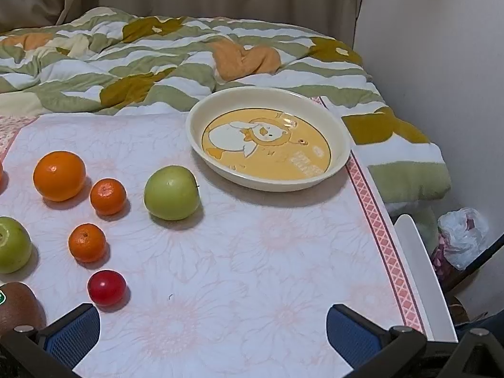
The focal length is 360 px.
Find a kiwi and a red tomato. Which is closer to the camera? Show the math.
Kiwi: pixel (13, 305), depth ≈ 25.2 cm
Red tomato: pixel (105, 286), depth ≈ 28.6 cm
Compare the depths: 25.2 < 28.6
Answer: kiwi
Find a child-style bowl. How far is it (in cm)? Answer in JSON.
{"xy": [265, 139], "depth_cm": 44.3}
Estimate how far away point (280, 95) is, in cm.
47.7
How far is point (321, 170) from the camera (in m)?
0.408
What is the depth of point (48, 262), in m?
0.325
